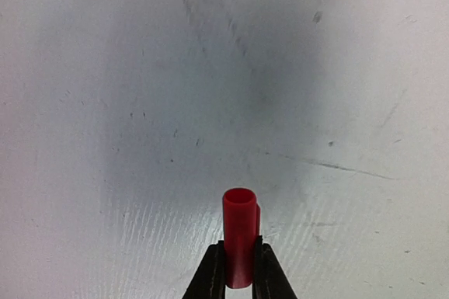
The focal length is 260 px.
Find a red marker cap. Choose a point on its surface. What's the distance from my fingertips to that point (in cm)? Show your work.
Where the fingertips would meet: pixel (242, 252), depth ≈ 9.4 cm
Red marker cap: pixel (241, 208), depth ≈ 8.1 cm
Forward = object depth - fingertip depth = 8.1 - 9.4 = -1.3 cm
Right of the fingertips ≈ -0.1 cm
Down from the fingertips ≈ -2.3 cm
Straight-line distance = √(forward² + right² + down²) = √((-1.3)² + (-0.1)² + (-2.3)²) = 2.6 cm
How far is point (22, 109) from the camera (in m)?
0.12
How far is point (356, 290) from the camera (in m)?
0.16
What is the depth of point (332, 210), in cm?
14.6
